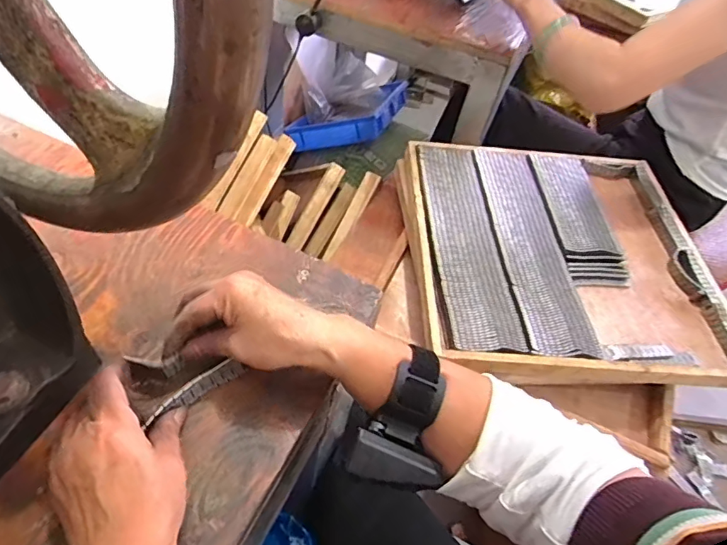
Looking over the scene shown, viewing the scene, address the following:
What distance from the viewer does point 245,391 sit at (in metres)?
0.37

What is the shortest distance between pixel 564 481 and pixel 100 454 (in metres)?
0.28

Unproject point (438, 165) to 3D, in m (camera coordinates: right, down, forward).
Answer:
(0.115, -0.167, 0.793)

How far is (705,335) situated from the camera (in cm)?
68.0

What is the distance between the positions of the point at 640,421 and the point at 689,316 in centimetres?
16.2

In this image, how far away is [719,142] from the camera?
84.5 centimetres

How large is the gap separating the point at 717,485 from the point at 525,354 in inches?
26.01

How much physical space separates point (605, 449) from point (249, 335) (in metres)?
0.25

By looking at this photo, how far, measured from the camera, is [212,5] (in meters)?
0.16

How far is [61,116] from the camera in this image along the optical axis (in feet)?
0.77

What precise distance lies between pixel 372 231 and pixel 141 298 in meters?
0.47

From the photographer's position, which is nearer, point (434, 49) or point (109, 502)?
point (109, 502)

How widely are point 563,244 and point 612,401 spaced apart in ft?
0.71

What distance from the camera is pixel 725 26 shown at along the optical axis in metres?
0.69

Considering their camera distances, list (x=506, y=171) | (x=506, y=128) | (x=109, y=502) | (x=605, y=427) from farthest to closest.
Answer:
(x=506, y=128), (x=506, y=171), (x=605, y=427), (x=109, y=502)

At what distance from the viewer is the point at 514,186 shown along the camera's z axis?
0.79 metres

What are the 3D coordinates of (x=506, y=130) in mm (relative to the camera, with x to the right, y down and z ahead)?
(265, -266, 961)

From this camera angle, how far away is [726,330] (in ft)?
2.20

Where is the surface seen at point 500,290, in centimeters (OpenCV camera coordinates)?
(17.2, 2.3, 65.1)

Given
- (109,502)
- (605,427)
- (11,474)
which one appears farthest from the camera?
(605,427)

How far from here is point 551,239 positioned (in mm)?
730

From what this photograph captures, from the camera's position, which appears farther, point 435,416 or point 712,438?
point 712,438
